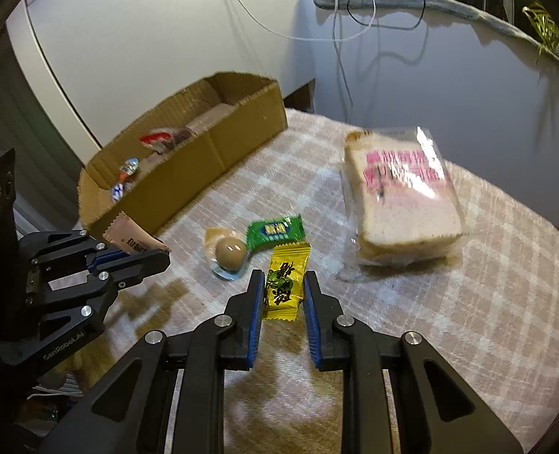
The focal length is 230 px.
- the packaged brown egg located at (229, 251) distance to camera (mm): 170
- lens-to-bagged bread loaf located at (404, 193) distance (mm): 136
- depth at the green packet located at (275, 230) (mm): 179
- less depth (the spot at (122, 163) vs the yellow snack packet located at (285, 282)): yellow snack packet located at (285, 282)
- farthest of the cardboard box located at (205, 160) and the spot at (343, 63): spot at (343, 63)
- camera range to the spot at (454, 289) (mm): 128
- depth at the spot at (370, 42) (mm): 408
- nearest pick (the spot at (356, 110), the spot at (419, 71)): spot at (419, 71)
